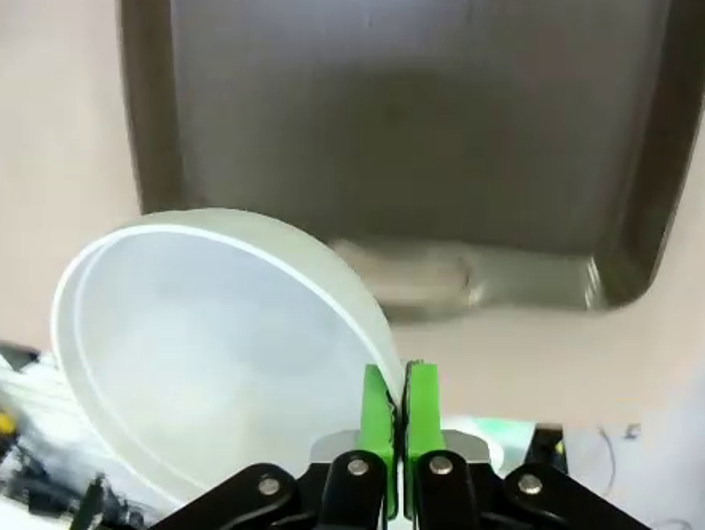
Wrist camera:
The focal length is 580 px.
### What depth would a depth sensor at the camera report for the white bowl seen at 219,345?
173 mm

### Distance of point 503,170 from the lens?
293 mm

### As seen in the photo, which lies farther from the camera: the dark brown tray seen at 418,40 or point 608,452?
point 608,452

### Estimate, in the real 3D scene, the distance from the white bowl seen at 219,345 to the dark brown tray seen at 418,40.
175 mm

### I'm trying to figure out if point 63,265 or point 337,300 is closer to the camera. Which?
point 337,300

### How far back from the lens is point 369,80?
278 mm

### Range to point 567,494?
101 mm

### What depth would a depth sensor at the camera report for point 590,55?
251 mm

